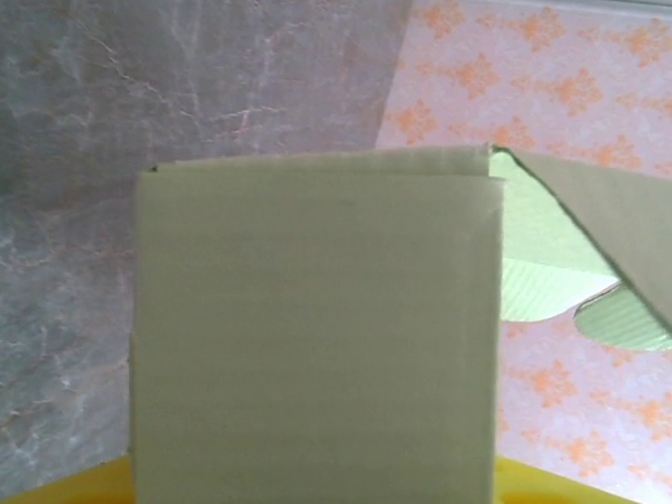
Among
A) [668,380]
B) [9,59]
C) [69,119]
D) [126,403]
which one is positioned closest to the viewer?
[9,59]

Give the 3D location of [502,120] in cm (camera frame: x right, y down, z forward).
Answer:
(20.9, -16.5, 66.2)

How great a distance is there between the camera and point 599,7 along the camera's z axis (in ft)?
2.079

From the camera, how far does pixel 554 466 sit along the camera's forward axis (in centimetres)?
60.9

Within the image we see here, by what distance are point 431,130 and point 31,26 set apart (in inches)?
22.88

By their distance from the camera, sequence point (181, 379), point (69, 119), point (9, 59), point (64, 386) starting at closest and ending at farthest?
point (181, 379), point (9, 59), point (69, 119), point (64, 386)

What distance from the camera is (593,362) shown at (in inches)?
23.96

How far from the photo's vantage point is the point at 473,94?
0.674 m

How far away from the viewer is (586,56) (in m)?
0.644

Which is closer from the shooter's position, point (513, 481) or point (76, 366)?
point (513, 481)

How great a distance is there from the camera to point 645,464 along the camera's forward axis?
0.590 meters

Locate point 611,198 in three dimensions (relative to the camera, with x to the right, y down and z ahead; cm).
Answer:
(3.6, -0.7, 7.0)

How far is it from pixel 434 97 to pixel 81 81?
1.886 ft

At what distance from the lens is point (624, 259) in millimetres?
63

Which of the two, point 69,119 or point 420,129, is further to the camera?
point 420,129

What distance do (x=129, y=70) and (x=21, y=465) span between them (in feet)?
0.518

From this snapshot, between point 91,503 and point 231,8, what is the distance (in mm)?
241

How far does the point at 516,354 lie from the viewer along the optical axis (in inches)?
24.73

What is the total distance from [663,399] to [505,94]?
1.333ft

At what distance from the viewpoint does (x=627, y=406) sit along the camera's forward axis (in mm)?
599

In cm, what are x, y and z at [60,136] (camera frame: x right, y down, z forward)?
(-9.4, -3.9, 17.0)

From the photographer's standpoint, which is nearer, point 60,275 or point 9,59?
point 9,59

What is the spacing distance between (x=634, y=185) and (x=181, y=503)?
0.231 ft
